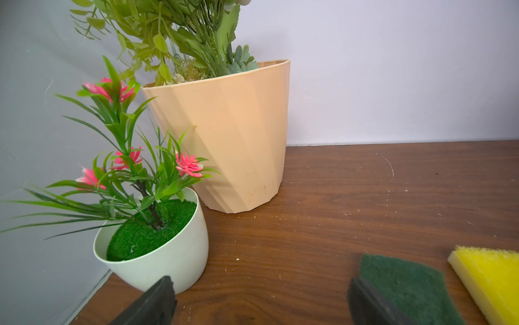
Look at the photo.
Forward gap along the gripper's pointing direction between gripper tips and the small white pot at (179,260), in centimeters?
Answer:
The forward offset of the small white pot at (179,260) from the gripper's fingertips along the gripper's axis is 5.7 cm.
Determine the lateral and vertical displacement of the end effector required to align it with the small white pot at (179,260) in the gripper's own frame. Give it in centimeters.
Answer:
In the gripper frame, pointing the fingers straight at the small white pot at (179,260) calls for a shift of 7.5 cm left and 5.5 cm down.
